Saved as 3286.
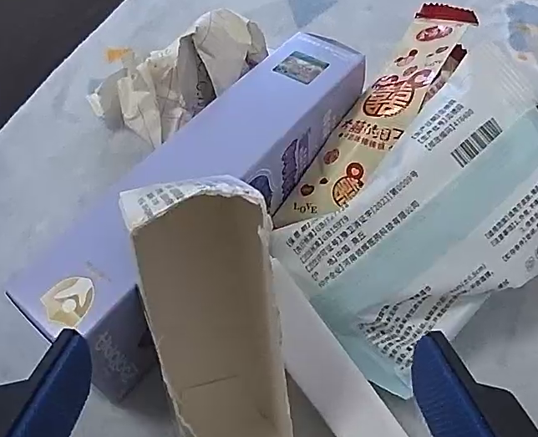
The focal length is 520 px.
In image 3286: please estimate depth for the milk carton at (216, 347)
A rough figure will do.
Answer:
About 0.11 meters.
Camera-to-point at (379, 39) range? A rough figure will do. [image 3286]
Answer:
About 0.27 meters.
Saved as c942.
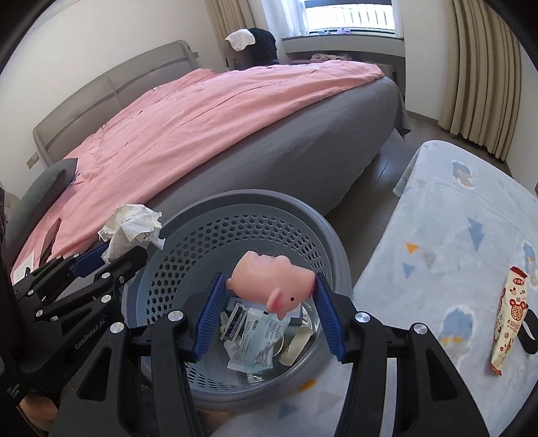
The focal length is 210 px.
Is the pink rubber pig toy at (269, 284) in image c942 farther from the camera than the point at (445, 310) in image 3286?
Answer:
No.
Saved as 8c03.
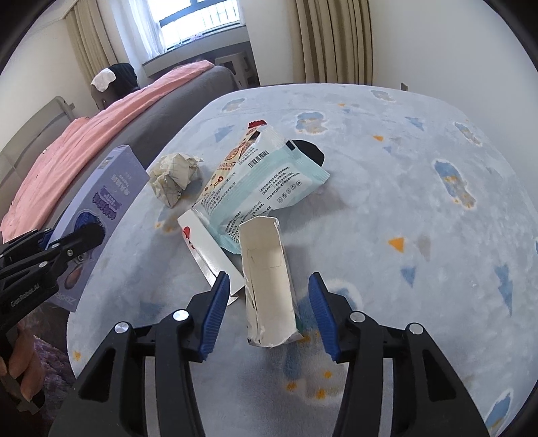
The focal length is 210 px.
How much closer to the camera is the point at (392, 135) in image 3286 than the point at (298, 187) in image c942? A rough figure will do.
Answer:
0.24 meters.
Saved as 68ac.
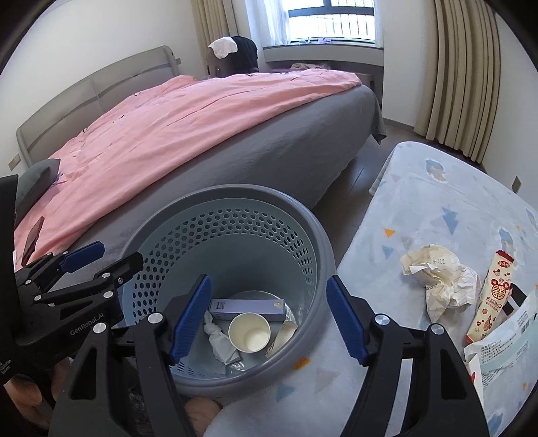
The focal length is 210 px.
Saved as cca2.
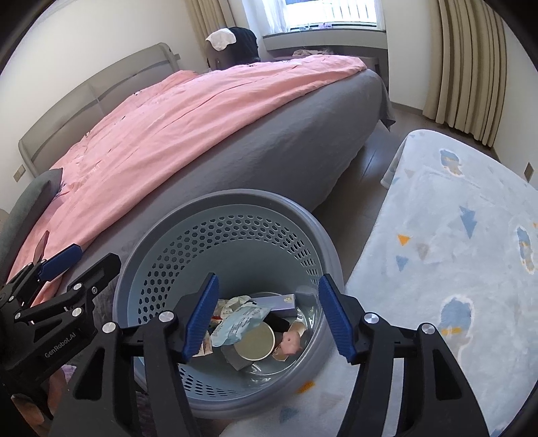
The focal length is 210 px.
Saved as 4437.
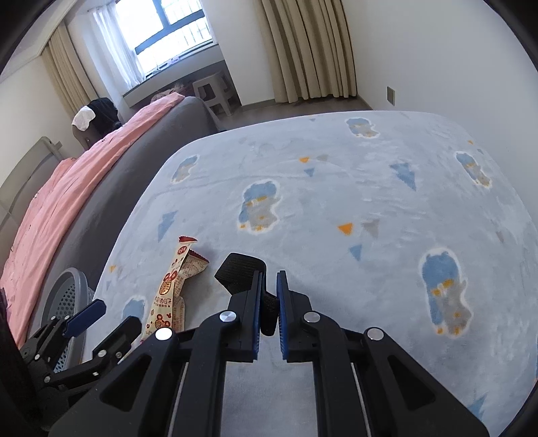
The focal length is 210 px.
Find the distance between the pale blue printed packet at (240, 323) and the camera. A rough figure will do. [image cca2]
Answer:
About 0.28 meters.
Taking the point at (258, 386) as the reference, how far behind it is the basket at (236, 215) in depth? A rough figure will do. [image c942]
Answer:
About 0.18 meters.
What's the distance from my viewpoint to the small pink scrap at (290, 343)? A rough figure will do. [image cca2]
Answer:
About 0.31 meters.
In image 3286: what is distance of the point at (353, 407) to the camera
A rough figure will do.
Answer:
About 0.13 meters.
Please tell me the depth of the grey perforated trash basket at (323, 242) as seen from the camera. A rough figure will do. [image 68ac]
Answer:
About 0.20 meters.
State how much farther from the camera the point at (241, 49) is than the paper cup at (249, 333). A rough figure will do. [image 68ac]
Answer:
About 0.98 meters.
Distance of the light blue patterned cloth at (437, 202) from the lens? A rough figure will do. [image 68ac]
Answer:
About 0.24 meters.
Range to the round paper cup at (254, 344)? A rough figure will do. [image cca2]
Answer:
About 0.29 meters.
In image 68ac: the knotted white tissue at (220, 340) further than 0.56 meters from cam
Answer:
No.
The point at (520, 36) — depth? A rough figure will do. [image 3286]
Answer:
About 0.27 meters.
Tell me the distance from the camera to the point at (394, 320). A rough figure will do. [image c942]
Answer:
About 0.15 meters.
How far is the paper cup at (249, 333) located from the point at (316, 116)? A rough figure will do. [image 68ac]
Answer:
About 0.54 meters.
